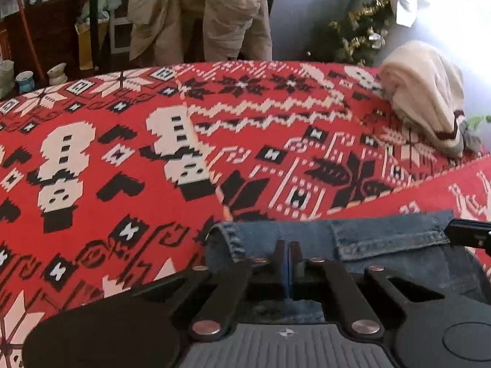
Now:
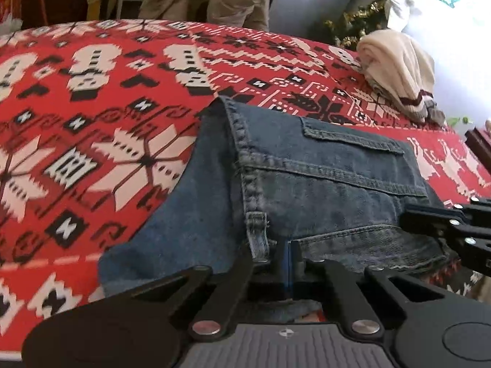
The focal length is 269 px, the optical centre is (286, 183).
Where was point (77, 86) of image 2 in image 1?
[49, 205]
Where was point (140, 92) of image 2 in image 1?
[122, 207]
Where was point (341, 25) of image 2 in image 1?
[347, 25]
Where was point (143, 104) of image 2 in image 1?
[129, 230]
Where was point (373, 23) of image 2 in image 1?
[380, 19]
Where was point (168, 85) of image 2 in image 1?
[156, 187]
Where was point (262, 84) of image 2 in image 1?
[275, 154]
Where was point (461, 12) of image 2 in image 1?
[473, 2]
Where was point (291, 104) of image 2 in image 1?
[316, 180]
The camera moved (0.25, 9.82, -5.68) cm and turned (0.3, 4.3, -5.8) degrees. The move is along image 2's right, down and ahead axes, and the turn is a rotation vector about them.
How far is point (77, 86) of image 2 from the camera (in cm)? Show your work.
Match in image 1: (49, 205)
Lens distortion: too large to triangulate
Depth ≈ 20.1 cm
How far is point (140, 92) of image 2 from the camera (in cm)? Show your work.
Match in image 1: (122, 207)
Lens distortion: too large to triangulate
Depth ≈ 23.1 cm
